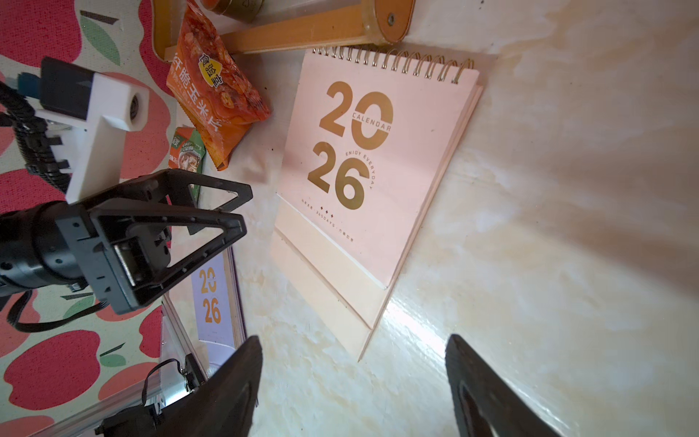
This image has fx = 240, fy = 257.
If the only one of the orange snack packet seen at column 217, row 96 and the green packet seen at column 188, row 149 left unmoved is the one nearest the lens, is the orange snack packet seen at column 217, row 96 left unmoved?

Yes

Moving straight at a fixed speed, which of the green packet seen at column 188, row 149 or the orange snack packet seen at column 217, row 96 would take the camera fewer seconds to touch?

The orange snack packet

